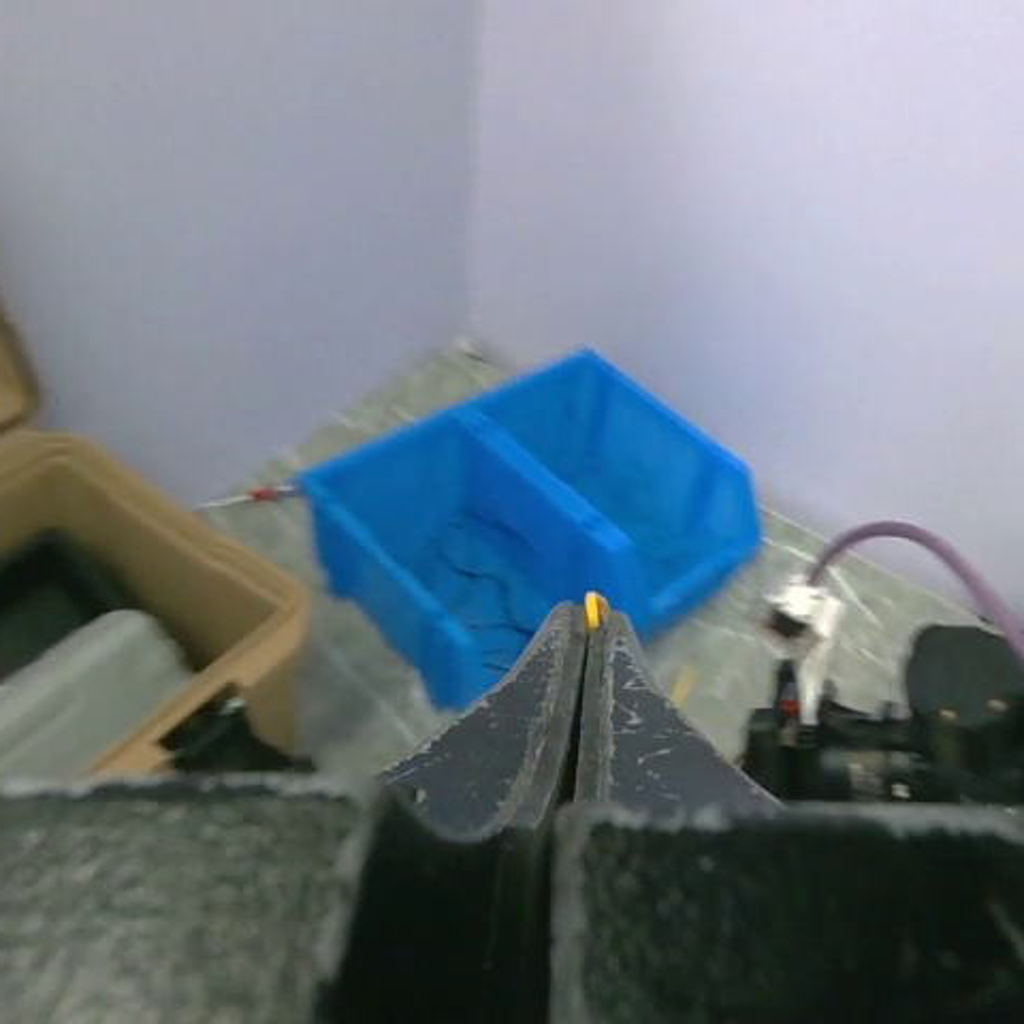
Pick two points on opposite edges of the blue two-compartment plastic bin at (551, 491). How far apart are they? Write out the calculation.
Physical size ~ 32.5 cm
Edges: (358, 603), (719, 448)
Size in the image = sqrt((719 - 358)**2 + (603 - 448)**2) = 393 px
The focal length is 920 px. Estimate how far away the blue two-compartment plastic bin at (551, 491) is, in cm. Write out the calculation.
Depth = focal length * physical size / size in the image = 920 * 32.5 / 393 = 76.1 cm
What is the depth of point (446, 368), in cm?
99.5
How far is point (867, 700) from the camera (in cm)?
77.5
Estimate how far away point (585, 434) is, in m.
0.903
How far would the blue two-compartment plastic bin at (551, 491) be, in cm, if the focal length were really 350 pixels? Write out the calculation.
Depth = focal length * physical size / size in the image = 350 * 32.5 / 393 = 28.9 cm
